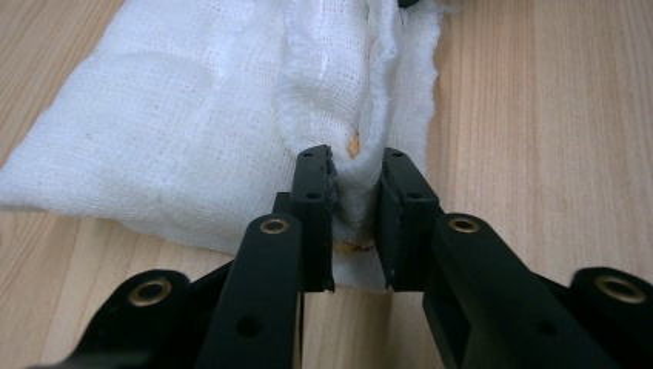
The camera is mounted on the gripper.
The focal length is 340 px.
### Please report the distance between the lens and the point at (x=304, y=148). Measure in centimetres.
9.4

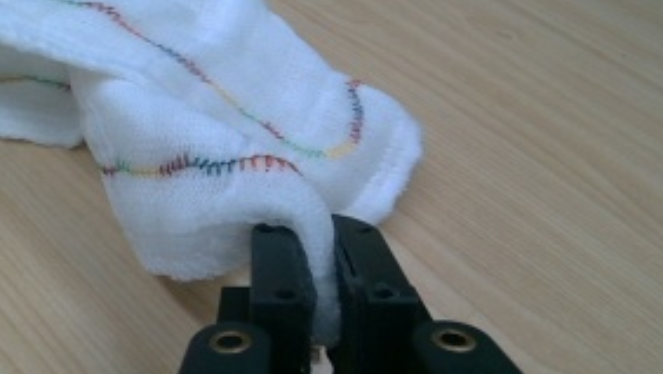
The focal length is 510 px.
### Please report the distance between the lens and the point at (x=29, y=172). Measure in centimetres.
16.7

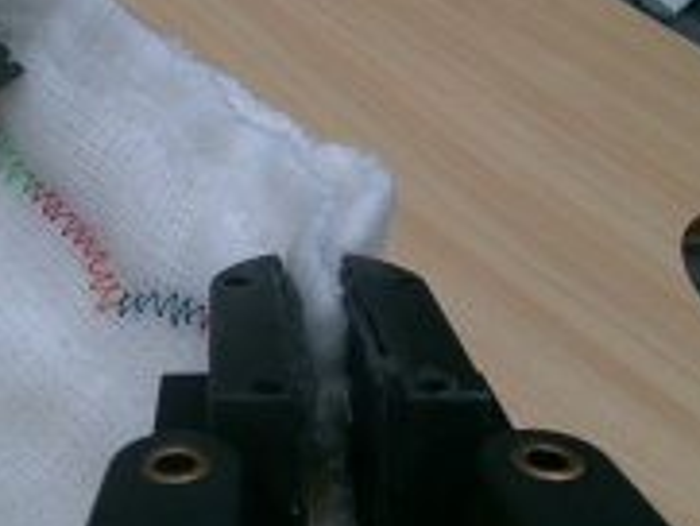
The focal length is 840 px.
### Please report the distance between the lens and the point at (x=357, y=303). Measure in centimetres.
8.9

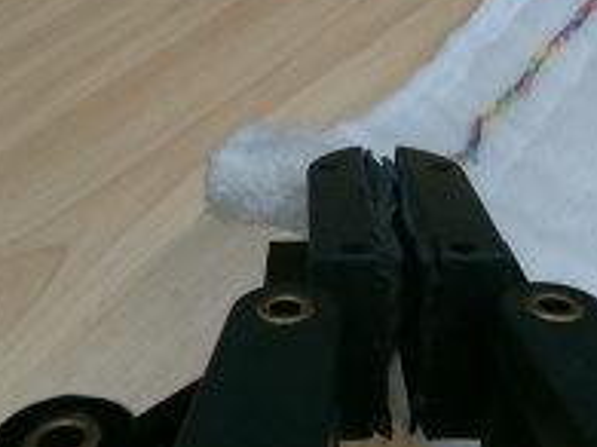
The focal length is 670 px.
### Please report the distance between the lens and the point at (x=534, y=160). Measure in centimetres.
20.0

